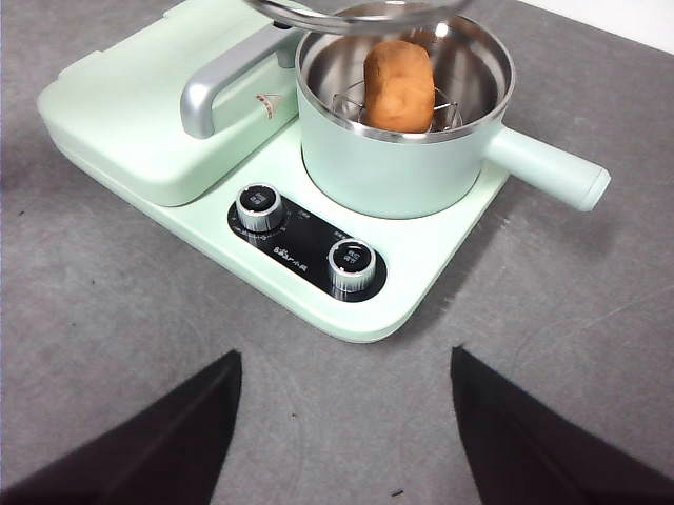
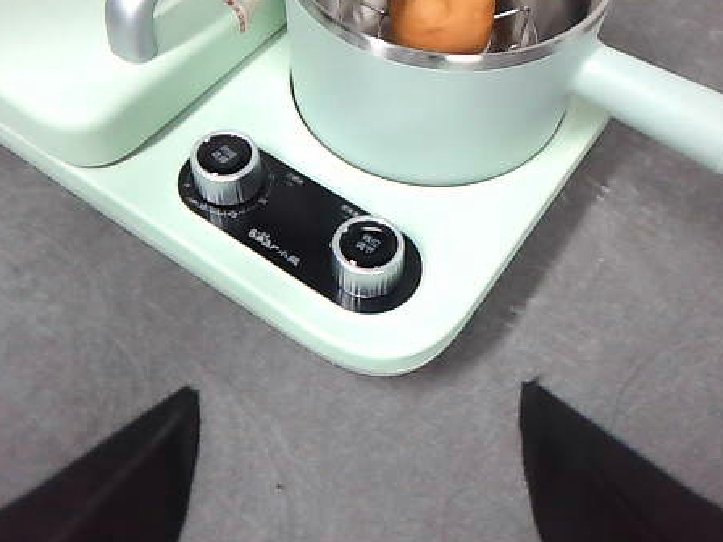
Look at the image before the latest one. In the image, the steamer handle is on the right.
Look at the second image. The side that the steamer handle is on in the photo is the right.
